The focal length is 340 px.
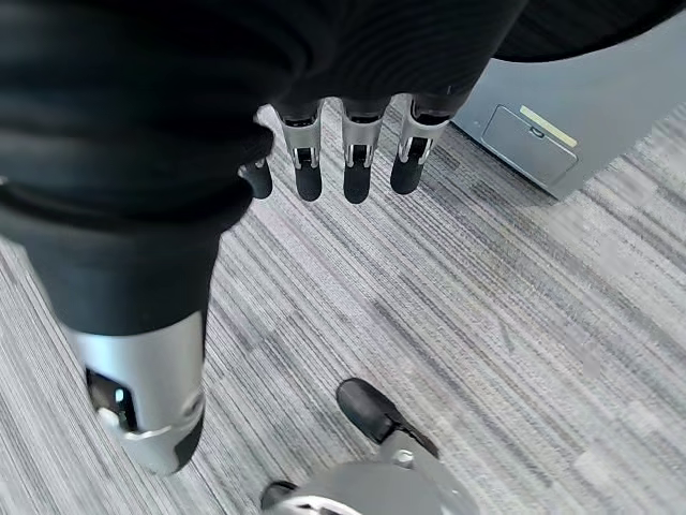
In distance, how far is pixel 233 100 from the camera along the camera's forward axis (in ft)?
0.163

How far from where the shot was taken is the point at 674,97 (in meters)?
0.301

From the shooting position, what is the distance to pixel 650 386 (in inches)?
20.51

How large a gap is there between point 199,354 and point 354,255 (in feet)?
1.738

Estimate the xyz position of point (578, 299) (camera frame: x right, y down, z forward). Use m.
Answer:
(0.411, 0.041, 0.555)

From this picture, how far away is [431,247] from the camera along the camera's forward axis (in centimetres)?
59.4

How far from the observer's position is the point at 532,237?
1.903 feet

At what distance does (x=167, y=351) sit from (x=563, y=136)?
529 mm

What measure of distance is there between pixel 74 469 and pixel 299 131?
765 mm

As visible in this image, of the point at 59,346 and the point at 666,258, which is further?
the point at 59,346

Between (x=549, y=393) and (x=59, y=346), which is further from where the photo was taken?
(x=59, y=346)

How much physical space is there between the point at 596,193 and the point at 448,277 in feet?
0.972

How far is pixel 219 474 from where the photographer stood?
0.565 metres

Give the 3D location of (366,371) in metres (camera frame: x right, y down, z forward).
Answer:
(0.064, 0.163, 0.567)

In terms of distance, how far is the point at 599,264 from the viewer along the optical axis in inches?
22.12

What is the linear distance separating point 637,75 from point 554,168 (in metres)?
0.170

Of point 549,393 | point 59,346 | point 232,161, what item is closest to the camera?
point 232,161

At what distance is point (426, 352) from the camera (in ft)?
1.853

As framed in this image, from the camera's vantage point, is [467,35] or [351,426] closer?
[467,35]

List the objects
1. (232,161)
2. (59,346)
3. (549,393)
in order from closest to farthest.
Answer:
(232,161), (549,393), (59,346)

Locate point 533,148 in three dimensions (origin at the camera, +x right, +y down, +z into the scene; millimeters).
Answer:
(294, -181, 483)

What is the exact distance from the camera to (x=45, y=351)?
660mm

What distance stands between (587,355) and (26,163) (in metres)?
0.687
